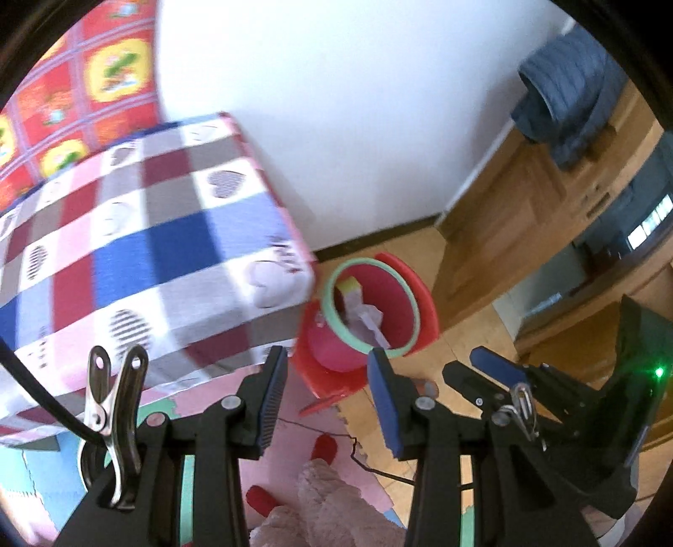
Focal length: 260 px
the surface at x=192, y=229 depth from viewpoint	23.4 cm
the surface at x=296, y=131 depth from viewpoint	50.0 cm
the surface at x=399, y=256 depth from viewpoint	128.3 cm
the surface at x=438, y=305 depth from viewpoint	102.0 cm
